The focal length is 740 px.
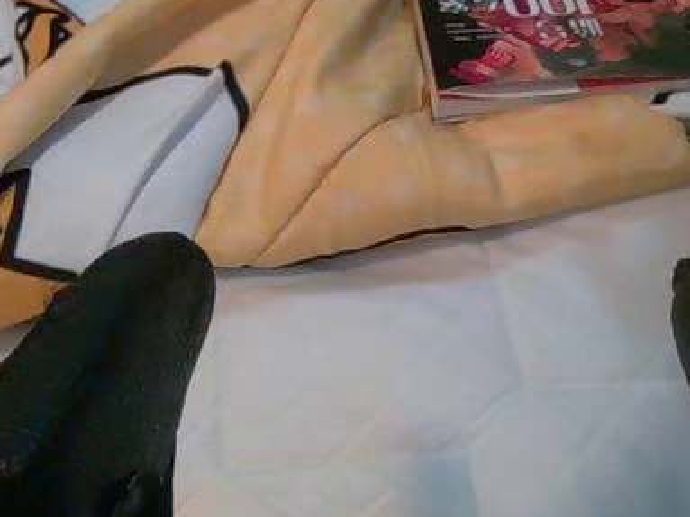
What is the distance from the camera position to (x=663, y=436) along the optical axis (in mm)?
290

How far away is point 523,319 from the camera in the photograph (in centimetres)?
30.4

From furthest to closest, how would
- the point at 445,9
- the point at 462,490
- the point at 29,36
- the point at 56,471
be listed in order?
the point at 29,36 → the point at 445,9 → the point at 462,490 → the point at 56,471

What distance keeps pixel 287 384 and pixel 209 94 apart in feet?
0.433

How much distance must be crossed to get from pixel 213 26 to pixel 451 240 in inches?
6.08

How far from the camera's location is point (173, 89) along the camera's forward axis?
0.331 metres

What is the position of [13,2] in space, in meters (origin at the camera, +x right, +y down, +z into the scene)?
(-0.202, -0.156, 0.452)

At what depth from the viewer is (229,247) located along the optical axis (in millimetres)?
314

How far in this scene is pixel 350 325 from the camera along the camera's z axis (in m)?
0.311

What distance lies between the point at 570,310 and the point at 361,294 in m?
0.088

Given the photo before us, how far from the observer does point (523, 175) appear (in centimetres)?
31.5

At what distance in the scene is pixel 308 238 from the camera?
0.311 metres

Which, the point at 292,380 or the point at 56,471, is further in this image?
the point at 292,380

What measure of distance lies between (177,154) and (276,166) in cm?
4.3

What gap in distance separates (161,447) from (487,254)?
0.248 metres

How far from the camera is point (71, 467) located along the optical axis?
66 mm

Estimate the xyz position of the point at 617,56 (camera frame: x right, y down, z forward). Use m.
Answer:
(0.125, -0.092, 0.329)

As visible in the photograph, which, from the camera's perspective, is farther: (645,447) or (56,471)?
(645,447)

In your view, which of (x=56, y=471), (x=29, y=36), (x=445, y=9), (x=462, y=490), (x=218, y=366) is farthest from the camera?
(x=29, y=36)

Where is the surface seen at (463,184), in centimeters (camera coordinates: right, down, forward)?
(5.1, -3.1, 31.2)

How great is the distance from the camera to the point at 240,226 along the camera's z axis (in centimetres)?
31.3

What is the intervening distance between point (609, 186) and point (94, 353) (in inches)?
11.22
